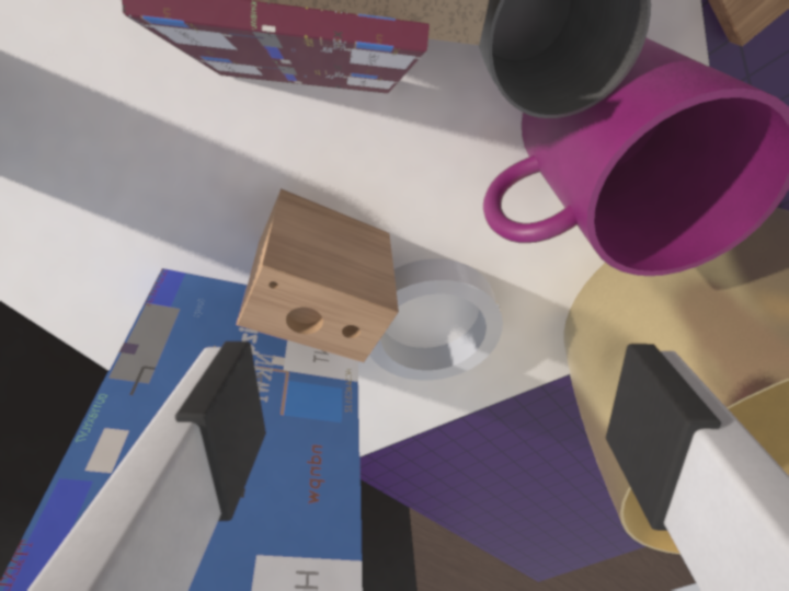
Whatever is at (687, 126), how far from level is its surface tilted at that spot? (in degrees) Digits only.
90

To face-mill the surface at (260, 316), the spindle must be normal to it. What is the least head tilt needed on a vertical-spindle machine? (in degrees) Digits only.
0

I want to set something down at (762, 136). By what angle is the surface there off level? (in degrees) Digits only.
90

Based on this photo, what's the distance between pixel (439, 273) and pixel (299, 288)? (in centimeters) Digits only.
11.1

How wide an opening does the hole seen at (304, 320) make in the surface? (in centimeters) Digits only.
1.9

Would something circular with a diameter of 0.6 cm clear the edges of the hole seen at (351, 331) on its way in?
yes

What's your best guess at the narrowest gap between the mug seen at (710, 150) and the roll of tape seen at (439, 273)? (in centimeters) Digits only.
6.4

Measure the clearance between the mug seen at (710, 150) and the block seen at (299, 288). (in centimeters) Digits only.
6.1

